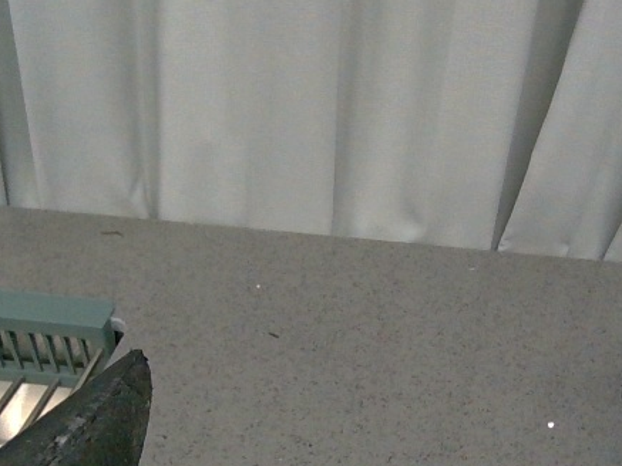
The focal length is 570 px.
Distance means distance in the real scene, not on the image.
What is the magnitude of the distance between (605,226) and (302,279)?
0.353 m

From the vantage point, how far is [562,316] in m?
0.562

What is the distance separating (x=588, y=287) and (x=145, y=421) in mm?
608

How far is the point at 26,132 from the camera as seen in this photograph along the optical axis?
654 mm

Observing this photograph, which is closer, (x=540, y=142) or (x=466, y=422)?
(x=466, y=422)

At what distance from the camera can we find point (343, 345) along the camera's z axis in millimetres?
509

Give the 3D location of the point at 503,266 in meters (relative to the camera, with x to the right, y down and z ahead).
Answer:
(0.217, 0.038, 0.632)

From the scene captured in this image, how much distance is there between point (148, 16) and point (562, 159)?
0.443 meters

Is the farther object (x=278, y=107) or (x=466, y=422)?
(x=278, y=107)

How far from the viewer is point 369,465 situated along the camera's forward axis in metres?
0.399

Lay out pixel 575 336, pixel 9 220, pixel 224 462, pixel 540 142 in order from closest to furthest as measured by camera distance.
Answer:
pixel 224 462, pixel 575 336, pixel 540 142, pixel 9 220

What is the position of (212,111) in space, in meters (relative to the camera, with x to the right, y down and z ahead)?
(-0.102, -0.126, 0.606)

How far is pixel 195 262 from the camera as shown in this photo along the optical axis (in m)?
0.610

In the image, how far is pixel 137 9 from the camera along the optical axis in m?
0.570

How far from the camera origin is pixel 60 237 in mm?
633

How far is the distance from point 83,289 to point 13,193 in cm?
21.5

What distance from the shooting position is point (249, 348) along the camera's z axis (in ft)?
1.639

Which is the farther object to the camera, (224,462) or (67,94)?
(67,94)

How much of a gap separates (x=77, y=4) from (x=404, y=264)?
1.374 ft

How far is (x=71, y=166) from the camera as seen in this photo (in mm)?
652

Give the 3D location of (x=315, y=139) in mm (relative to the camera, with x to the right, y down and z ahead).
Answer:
(5, -98, 608)

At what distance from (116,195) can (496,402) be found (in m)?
0.475

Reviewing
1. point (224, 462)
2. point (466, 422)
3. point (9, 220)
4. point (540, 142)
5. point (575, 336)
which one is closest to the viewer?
point (224, 462)
